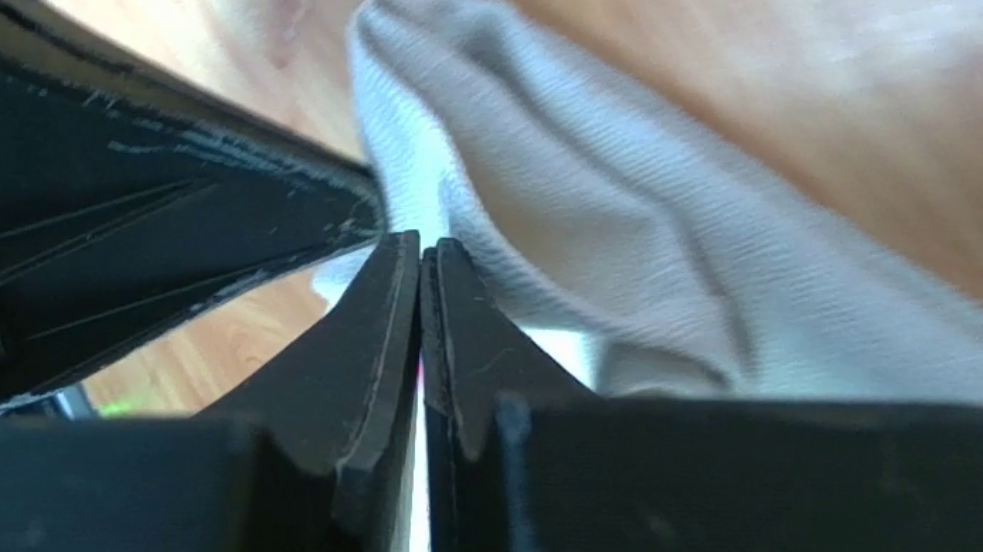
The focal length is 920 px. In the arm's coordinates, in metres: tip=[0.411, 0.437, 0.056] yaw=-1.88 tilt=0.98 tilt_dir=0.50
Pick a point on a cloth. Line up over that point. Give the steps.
Cloth: pixel (649, 245)
Going straight down, the gripper lands at: (496, 222)
Offset right in the image ≈ 0.026 m
Offset up in the image ≈ 0.001 m
Image right, in the arm's axes = (cos(yaw), sin(yaw)) = (cos(-1.88), sin(-1.88)) = (-0.304, -0.953)
Image up, in the arm's axes = (-sin(yaw), cos(yaw)) = (0.953, -0.304)
Move = offset right × image right + offset up × image up = 0.026 × (-0.304, -0.953) + 0.001 × (0.953, -0.304) = (-0.007, -0.025) m
Target = tip + move = (0.411, 0.437) + (-0.007, -0.025) = (0.404, 0.412) m
Length of the move = √((-0.007)² + (-0.025)²) = 0.026 m
Lined up before the move (within 0.02 m)? 0.026 ≥ 0.02, so no
